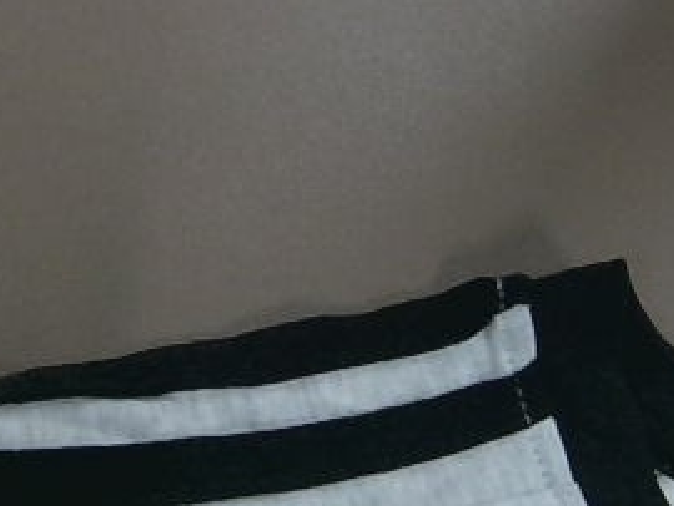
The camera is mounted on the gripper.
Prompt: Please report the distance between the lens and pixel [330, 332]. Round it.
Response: Pixel [330, 332] has a depth from the camera of 23 centimeters.

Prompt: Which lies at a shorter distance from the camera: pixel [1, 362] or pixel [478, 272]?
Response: Checking pixel [1, 362] against pixel [478, 272], the one with less depth is pixel [1, 362].

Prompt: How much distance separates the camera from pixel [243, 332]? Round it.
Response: The picture puts pixel [243, 332] at a depth of 22 centimeters.

